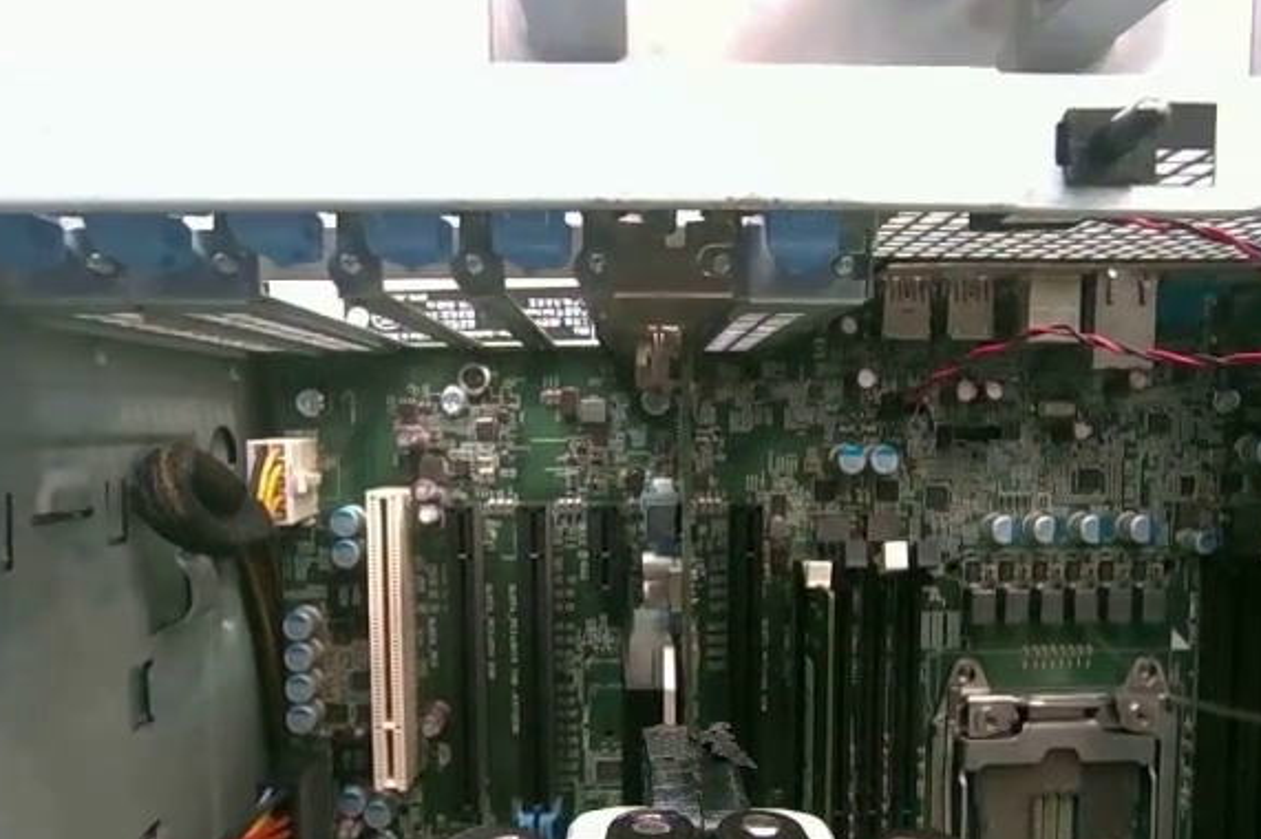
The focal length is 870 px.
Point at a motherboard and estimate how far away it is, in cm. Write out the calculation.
Position in the image: (913, 572)
Edge pixels: (285, 595), (1195, 595)
Span in pixels = 1195 - 285 = 910 px
Real span: about 27.2 cm
Depth = focal length * real span / span in pixels = 870 * 27.2 / 910 = 26.0 cm
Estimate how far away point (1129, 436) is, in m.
0.258
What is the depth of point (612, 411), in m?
0.254
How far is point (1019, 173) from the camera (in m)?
0.104
